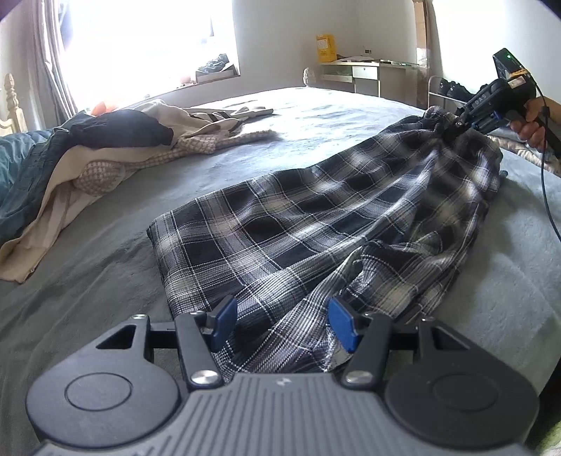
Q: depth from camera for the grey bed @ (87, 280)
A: 25.0 cm
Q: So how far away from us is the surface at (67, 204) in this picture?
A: 40.5 cm
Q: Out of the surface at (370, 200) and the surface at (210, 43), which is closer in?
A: The surface at (370, 200)
